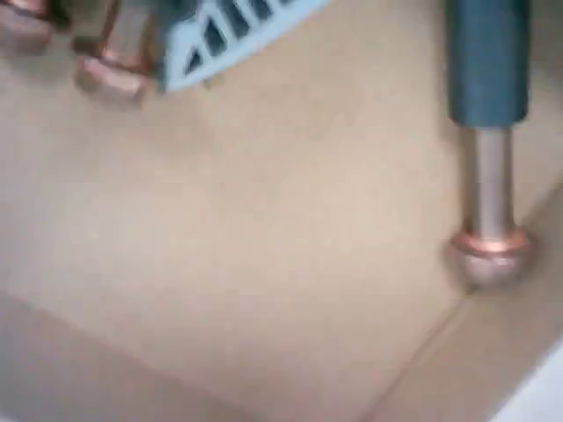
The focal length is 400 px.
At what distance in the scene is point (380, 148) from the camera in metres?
0.16

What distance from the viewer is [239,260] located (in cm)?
17.7

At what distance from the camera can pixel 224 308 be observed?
0.18 meters

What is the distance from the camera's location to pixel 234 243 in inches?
6.89

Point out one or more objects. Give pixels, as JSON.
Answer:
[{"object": "sleeved bolt", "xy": [488, 176]}, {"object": "copper bolt", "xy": [110, 71]}]
